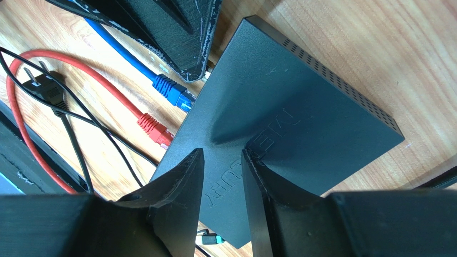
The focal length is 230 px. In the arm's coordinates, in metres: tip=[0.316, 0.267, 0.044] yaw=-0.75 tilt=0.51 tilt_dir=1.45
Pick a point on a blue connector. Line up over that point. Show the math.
Blue connector: pixel (175, 92)
Where the gripper would land: (226, 151)
Error right in the picture ~ -0.042 m
Error up in the picture ~ 0.032 m
Picture right, in the arm's axes = (cos(yaw), sin(yaw)) = (cos(-0.75), sin(-0.75)) = (0.732, -0.682)
Picture up, in the arm's axes = (-sin(yaw), cos(yaw)) = (0.682, 0.732)
Move = error right * picture right + error up * picture up = -0.042 * (0.732, -0.682) + 0.032 * (0.682, 0.732) = (-0.009, 0.052) m
Target = tip + move = (0.316, 0.267) + (-0.009, 0.052) = (0.307, 0.319) m
Distance to move = sqrt((-0.009)**2 + 0.052**2) = 0.053 m
Lined up before the move (within 0.02 m)? 0.053 >= 0.02, so no
